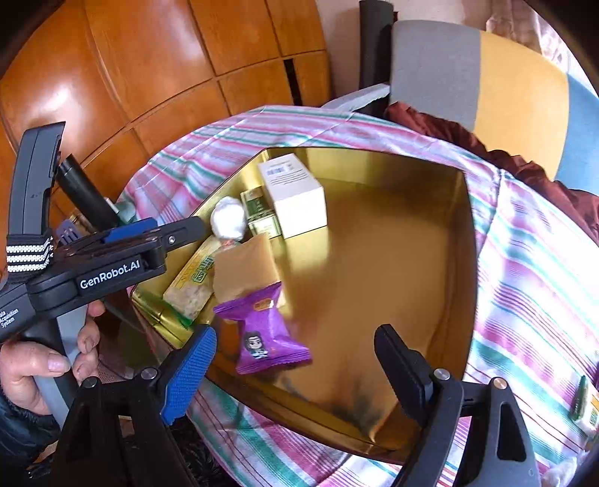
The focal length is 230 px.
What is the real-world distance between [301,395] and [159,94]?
93.9 cm

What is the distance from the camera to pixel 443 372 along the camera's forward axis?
0.066 m

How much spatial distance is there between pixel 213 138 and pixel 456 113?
2.824 ft

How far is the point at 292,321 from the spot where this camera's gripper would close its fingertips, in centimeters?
6.7

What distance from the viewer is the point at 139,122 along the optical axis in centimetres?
55.5

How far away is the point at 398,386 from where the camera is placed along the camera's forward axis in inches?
3.02

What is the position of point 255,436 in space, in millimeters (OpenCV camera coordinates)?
(-30, 134, 137)

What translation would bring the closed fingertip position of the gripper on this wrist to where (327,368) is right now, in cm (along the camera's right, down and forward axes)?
(2.4, 4.7, 3.6)

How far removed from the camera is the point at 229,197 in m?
0.269

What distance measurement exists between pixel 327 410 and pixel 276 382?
0.150 feet

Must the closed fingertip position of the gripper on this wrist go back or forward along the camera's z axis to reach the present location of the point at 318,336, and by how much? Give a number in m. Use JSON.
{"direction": "forward", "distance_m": 0.053}

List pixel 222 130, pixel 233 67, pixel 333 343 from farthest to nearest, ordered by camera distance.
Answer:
pixel 233 67 → pixel 222 130 → pixel 333 343

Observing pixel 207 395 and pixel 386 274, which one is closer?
pixel 207 395

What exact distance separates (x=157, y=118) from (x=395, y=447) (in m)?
0.989

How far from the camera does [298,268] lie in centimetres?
22.8

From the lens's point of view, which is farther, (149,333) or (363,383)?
(149,333)

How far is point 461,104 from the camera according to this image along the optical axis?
525 millimetres

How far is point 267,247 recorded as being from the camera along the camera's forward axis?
20.1 cm

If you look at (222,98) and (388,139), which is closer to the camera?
(388,139)

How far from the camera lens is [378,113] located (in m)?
0.802

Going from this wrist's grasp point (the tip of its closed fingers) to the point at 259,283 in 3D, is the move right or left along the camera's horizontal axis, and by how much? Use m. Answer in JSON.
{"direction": "left", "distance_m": 0.028}

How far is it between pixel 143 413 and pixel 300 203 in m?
0.212

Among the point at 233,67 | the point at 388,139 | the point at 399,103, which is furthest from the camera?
the point at 233,67

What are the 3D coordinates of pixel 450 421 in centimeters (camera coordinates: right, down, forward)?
(4.6, 4.7, 4.3)

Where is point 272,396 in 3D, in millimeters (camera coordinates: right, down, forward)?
(-17, 106, 158)

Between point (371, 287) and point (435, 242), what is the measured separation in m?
0.089

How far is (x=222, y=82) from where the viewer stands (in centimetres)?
69.7
